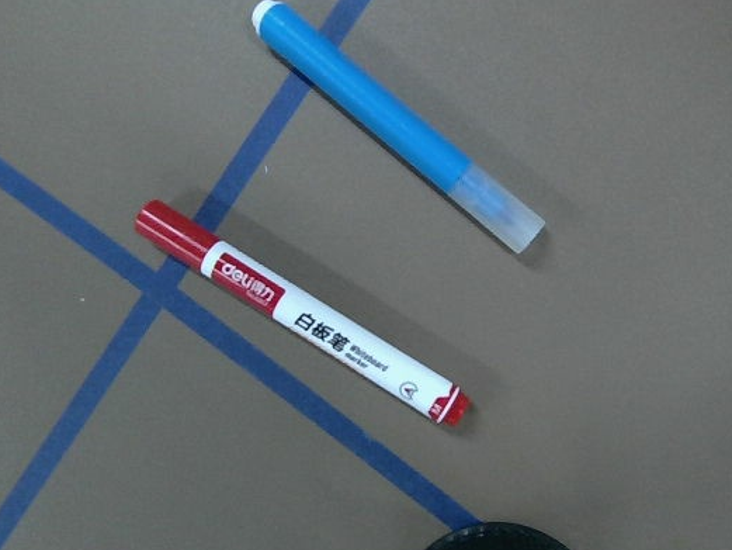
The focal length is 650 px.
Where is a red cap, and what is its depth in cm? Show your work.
Pixel: (179, 237)
Edges: (139, 211), (205, 252)
Span in the image = sqrt((205 - 139)**2 + (252 - 211)**2) = 78 px
Real span ~ 3.0 cm
Distance = focal length * real span / span in the image = 650 * 3.0 / 78 = 25.0 cm
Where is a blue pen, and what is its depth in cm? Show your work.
Pixel: (288, 34)
Edges: (256, 8), (531, 238)
Span in the image = sqrt((531 - 256)**2 + (238 - 8)**2) = 359 px
Real span ~ 13.2 cm
Distance = focal length * real span / span in the image = 650 * 13.2 / 359 = 23.9 cm
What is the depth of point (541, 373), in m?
0.249
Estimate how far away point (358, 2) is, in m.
0.247
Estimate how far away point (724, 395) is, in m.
0.243
